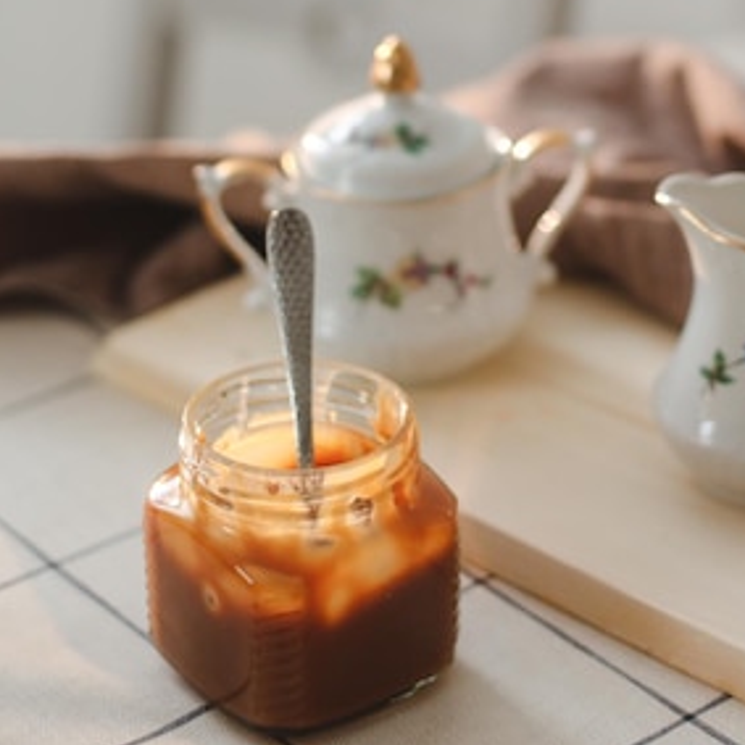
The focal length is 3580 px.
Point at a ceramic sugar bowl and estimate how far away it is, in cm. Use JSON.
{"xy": [406, 222], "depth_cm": 139.7}
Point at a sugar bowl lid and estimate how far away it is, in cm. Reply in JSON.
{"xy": [393, 138], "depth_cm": 140.3}
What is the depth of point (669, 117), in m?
1.592
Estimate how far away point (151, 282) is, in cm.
150.6
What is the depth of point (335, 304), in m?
1.403
